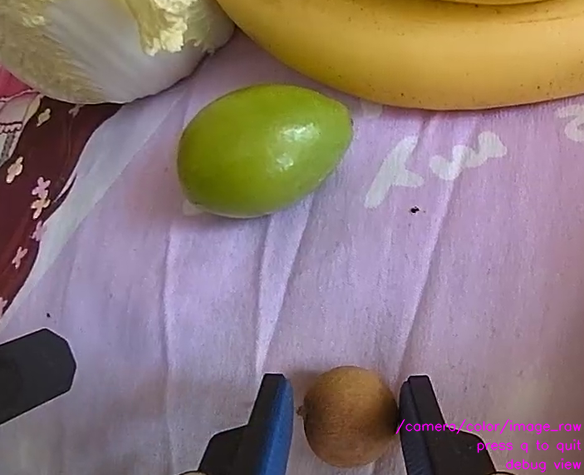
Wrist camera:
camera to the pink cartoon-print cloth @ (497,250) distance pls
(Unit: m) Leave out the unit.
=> 0.131
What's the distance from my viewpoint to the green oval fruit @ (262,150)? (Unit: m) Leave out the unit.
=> 0.141
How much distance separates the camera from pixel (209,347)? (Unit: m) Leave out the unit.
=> 0.155
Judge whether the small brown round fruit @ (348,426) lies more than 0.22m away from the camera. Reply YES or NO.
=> NO
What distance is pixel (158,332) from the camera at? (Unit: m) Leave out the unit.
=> 0.165
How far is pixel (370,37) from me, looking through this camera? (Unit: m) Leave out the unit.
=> 0.141
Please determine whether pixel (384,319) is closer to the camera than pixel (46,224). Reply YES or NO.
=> YES
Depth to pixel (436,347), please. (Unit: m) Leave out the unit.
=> 0.129
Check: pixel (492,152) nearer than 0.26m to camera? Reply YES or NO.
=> YES
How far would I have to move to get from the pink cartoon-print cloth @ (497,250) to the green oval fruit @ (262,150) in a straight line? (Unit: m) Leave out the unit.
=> 0.070
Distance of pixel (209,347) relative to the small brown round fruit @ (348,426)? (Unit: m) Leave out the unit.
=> 0.057
